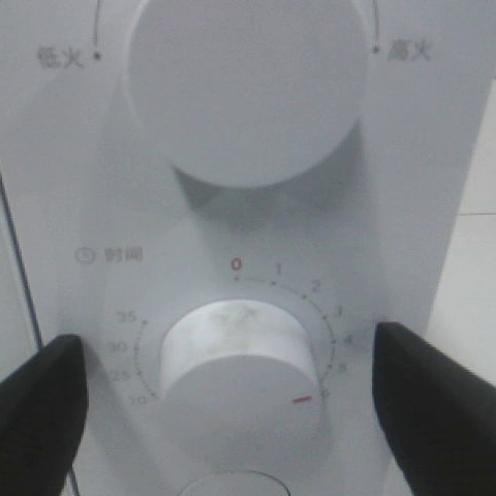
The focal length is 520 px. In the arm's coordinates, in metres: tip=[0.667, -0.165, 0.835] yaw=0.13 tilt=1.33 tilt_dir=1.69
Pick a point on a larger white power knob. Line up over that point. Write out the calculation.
Larger white power knob: pixel (248, 83)
Where the gripper would land: (243, 403)
Error right in the picture ≈ -0.007 m
Error up in the picture ≈ 0.002 m
Picture right, in the arm's axes = (cos(yaw), sin(yaw)) = (cos(0.13), sin(0.13)) = (0.992, 0.130)
Picture up, in the arm's axes = (-sin(yaw), cos(yaw)) = (-0.130, 0.992)
Move = error right × picture right + error up × picture up = -0.007 × (0.992, 0.130) + 0.002 × (-0.130, 0.992) = (-0.007, 0.001) m
Target = tip + move = (0.667, -0.165) + (-0.007, 0.001) = (0.660, -0.164) m
Distance to move = √((-0.007)² + 0.001²) = 0.007 m
Lined up before moving (within 0.02 m)? 0.007 < 0.02, so yes
